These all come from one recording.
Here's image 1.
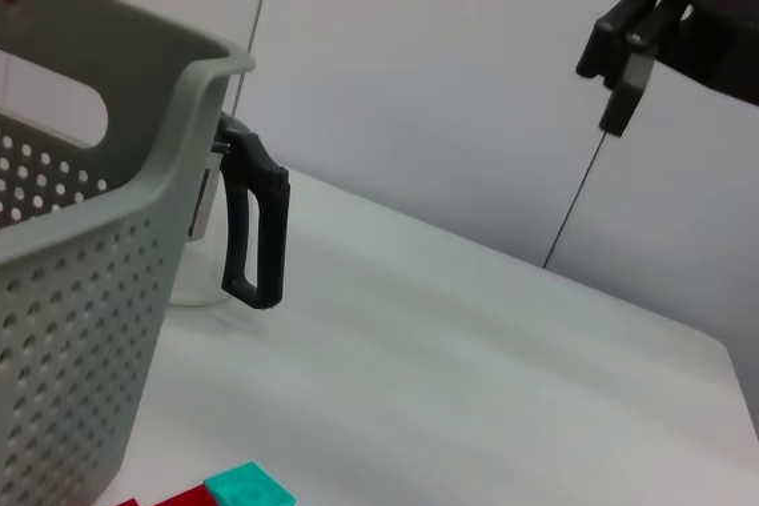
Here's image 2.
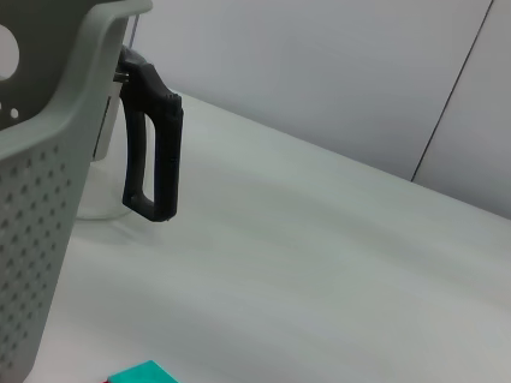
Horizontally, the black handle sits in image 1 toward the left.
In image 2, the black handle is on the left.
